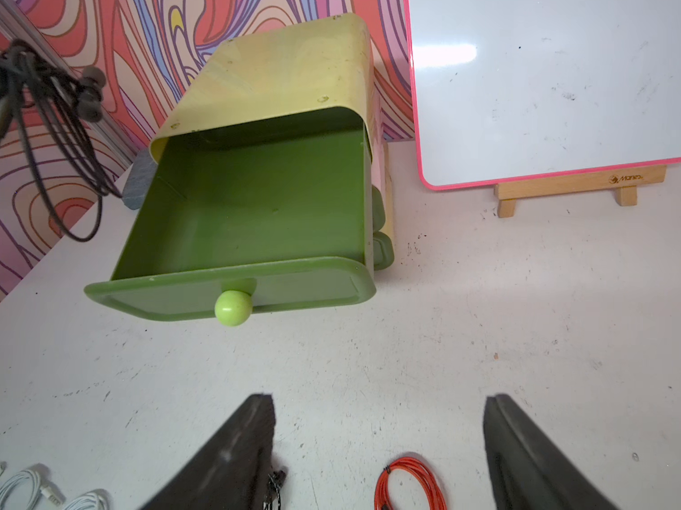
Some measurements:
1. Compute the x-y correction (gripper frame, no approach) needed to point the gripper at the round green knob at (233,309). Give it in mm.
left 104 millimeters, down 42 millimeters
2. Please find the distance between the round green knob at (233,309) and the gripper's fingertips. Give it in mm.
150 millimeters
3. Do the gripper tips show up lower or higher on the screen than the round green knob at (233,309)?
lower
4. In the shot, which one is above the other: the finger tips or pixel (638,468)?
the finger tips
